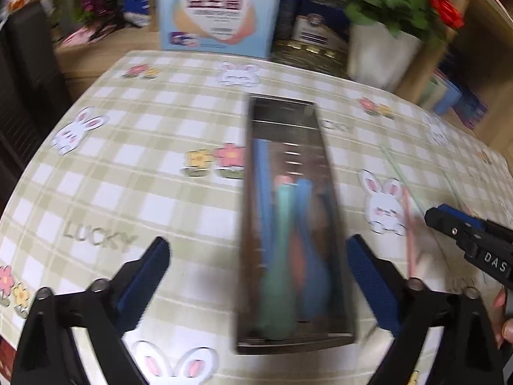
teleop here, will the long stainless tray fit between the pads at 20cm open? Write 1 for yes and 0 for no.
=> 1
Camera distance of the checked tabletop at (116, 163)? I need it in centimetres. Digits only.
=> 24.6
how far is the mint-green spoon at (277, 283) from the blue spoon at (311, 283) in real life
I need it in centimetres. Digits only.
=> 3.0
